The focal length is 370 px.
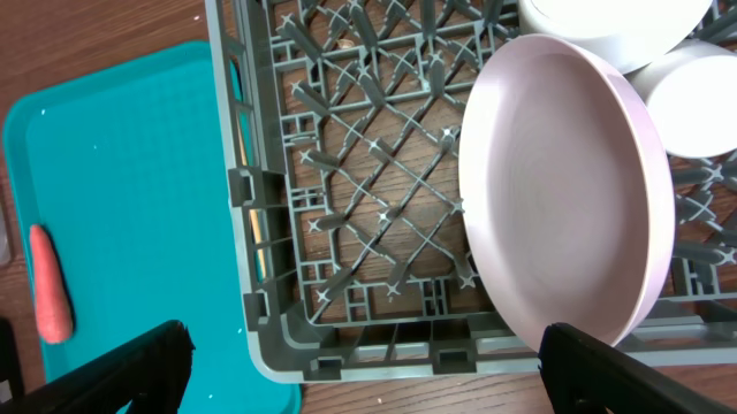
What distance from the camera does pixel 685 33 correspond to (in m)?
0.227

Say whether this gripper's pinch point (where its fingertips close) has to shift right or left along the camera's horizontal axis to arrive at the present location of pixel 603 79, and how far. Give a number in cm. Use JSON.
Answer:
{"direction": "right", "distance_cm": 9.7}

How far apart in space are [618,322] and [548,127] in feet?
0.375

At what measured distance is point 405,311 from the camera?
1.159 feet

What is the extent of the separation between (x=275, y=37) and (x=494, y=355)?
1.098ft

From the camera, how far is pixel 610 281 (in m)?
0.185

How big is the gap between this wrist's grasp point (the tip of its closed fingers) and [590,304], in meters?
0.164

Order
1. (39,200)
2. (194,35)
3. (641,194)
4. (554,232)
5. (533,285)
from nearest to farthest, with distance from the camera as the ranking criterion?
(641,194) → (554,232) → (533,285) → (194,35) → (39,200)

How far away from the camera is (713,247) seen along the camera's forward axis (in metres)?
0.292

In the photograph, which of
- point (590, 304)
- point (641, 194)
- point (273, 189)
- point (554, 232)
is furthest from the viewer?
point (273, 189)

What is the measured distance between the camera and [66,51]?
43.1 cm

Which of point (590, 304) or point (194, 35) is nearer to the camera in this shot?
point (590, 304)

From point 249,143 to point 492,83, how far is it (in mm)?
202

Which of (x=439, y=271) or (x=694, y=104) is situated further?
(x=439, y=271)

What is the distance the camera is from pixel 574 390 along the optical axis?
8.2 centimetres

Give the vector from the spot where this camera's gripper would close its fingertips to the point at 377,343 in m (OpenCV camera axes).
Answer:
(0.010, 0.081, 0.219)

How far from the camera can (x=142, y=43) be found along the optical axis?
411mm

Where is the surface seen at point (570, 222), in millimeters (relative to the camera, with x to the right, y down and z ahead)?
(120, 10, 217)

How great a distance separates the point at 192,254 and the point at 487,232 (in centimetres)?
30.1

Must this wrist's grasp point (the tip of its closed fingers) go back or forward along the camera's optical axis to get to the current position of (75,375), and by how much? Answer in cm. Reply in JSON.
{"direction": "back", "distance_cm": 3.1}

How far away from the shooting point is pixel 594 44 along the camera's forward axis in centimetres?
23.4

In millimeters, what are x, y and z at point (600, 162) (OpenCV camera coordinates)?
(121, -22, 190)

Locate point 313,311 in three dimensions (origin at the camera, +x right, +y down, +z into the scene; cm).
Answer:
(-5.0, 10.3, 36.5)

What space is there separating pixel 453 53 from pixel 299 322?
0.282 metres

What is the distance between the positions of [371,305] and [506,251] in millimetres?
141

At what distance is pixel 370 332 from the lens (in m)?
0.349
